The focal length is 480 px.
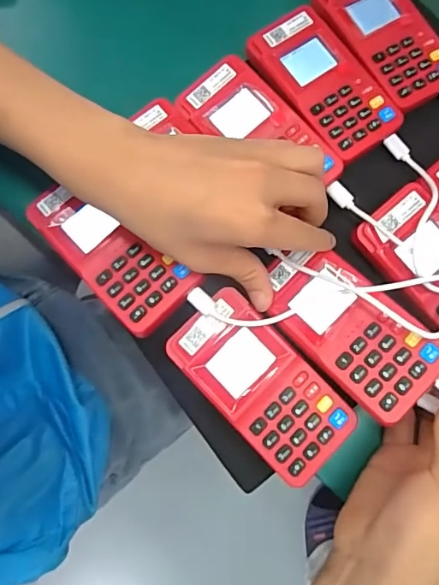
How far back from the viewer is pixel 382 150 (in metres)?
0.339

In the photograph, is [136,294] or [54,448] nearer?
[136,294]

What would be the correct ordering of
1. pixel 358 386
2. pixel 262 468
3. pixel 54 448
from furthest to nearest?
pixel 54 448 → pixel 262 468 → pixel 358 386

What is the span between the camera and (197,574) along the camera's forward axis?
1.021 meters

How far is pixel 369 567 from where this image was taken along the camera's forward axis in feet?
0.838

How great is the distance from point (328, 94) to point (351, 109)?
0.020 metres

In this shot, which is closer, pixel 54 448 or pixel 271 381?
pixel 271 381

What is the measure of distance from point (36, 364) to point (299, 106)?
33.2cm

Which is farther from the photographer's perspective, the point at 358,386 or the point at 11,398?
the point at 11,398

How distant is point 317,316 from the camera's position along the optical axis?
0.990ft

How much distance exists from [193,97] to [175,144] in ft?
0.289

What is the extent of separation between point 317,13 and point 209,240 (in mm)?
221

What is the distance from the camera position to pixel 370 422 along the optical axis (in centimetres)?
33.2

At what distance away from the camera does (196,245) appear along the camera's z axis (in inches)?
10.55

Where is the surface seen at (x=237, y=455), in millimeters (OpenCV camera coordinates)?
(13, 103, 324)

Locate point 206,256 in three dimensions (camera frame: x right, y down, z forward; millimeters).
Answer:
(-6, -24, 277)

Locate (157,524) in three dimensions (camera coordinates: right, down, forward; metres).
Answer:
(-0.131, 0.490, 1.095)

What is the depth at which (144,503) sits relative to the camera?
1121mm

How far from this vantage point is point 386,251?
0.313 m

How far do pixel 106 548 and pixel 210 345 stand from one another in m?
0.990

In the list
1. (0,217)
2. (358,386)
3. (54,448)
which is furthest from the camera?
(0,217)

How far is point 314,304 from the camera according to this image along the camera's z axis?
303mm

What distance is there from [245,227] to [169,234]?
0.141 ft
